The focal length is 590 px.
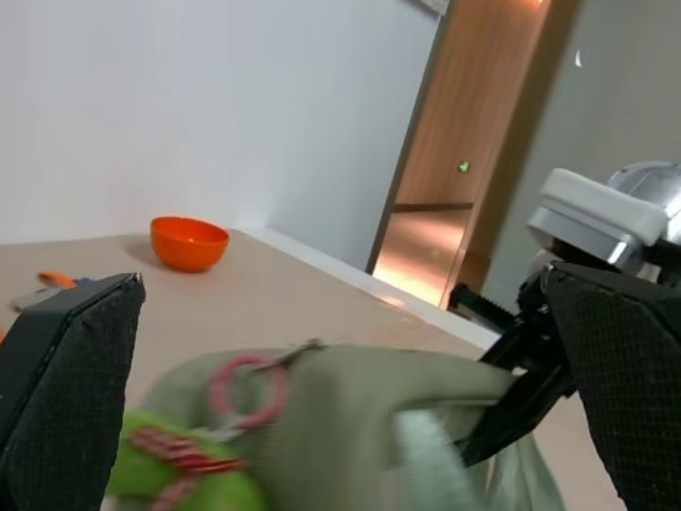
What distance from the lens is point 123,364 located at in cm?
9.1

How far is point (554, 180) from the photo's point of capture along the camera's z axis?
260 mm

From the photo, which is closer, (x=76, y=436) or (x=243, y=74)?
(x=76, y=436)

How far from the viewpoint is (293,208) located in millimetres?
1114

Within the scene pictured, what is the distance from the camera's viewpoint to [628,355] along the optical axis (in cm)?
8.2

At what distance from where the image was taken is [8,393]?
0.06m

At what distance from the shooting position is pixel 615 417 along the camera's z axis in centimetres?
8.5

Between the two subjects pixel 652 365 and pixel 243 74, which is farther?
pixel 243 74

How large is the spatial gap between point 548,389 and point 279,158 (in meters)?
0.82

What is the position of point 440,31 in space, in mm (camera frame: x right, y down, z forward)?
(219, -492, 1299)

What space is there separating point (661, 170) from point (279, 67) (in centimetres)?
73.6

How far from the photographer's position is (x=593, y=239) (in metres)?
0.25

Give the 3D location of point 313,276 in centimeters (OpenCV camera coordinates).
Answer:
(-4.0, 3.2, 88.2)

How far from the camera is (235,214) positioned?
0.99 metres

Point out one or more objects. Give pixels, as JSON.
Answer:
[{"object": "metal ring", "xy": [244, 389]}]

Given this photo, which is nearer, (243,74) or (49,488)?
(49,488)

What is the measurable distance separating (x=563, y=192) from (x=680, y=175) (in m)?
0.08

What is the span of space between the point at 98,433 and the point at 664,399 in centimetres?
7.3
